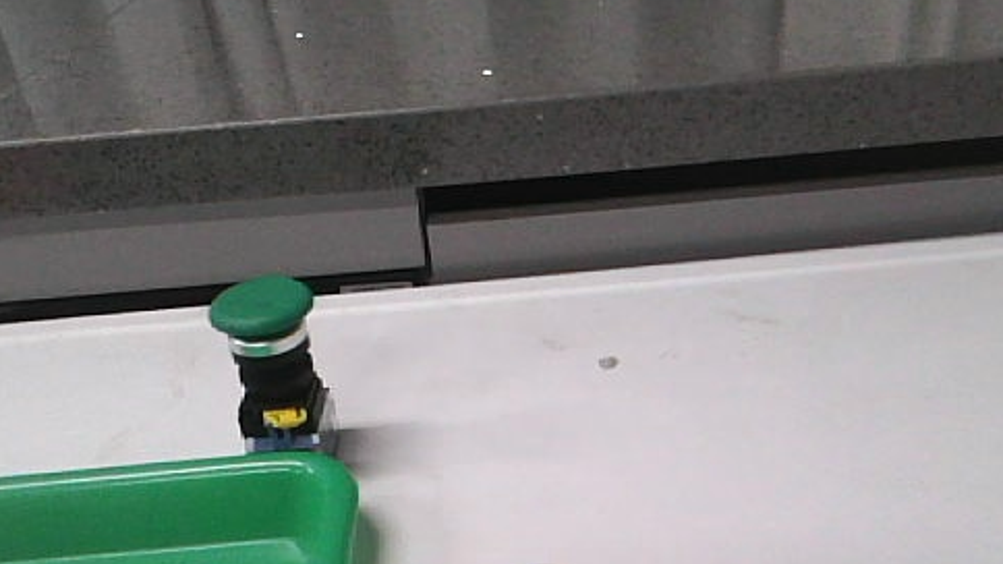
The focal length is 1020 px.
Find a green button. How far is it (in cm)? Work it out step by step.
Location: (268, 305)
Opposite edges: (210, 306), (309, 306)
Size in pixels = 309 - 210 = 99 px
Physical size ≈ 3.7 cm
Distance from the camera = focal length * physical size / size in pixels = 1020 * 3.7 / 99 = 38.1 cm
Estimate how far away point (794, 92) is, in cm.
48.5
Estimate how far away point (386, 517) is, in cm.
38.7
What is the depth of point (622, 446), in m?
0.413
